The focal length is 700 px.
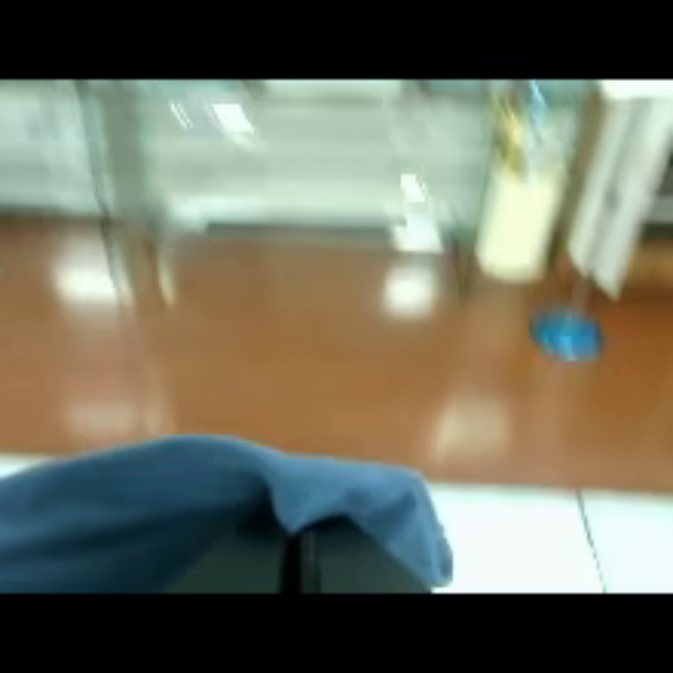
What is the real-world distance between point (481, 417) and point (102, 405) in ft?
1.834

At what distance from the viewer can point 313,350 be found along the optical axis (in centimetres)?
114.9

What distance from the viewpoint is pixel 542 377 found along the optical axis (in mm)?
1118

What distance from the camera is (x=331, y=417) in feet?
3.344

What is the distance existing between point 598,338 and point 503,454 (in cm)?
35.0

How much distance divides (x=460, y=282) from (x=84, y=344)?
2.249 ft

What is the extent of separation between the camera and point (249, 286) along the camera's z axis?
1.298 m

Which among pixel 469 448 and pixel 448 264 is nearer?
pixel 469 448

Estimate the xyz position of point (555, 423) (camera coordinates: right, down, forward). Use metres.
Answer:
(0.316, 0.127, 1.035)

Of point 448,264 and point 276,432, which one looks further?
point 448,264

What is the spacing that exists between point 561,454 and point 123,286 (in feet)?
2.633

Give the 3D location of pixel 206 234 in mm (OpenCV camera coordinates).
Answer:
(-270, -213, 1454)

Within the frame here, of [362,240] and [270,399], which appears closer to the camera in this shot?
[270,399]

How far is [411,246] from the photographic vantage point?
1.440m

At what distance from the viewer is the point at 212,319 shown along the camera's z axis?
120.8cm

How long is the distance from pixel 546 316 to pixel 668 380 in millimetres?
222

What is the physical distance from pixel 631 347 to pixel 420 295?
0.359 metres

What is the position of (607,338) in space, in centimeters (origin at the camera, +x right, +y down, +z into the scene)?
(45.2, 0.4, 121.2)

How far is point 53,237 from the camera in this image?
4.631 ft

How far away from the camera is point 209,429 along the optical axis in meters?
0.984

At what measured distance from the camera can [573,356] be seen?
1.165 m
